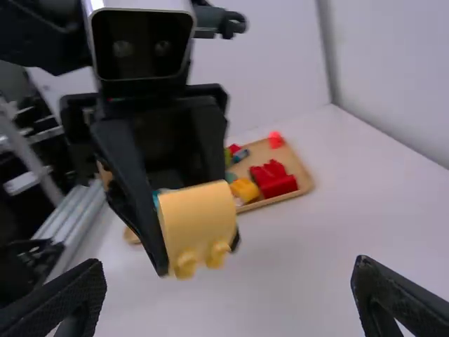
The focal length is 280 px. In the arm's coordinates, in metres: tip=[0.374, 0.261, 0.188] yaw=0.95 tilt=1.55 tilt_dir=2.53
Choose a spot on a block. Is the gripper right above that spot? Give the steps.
Block: at (198, 220)
Spot straight below the gripper: below the image
Offset right in the image ~ -0.012 m
Offset up in the image ~ 0.028 m
Image right, in the arm's axes = (cos(yaw), sin(yaw)) = (cos(0.95), sin(0.95)) = (0.582, 0.813)
Image up, in the arm's axes = (-sin(yaw), cos(yaw)) = (-0.813, 0.582)
Move = offset right * image right + offset up * image up = -0.012 * (0.582, 0.813) + 0.028 * (-0.813, 0.582) = (-0.030, 0.007) m
New position = tip + move = (0.374, 0.261) + (-0.030, 0.007) = (0.344, 0.268) m
Length of the move = sqrt((-0.030)**2 + 0.007**2) = 0.031 m
Lined up (within 0.02 m)? 0.031 >= 0.02, so no
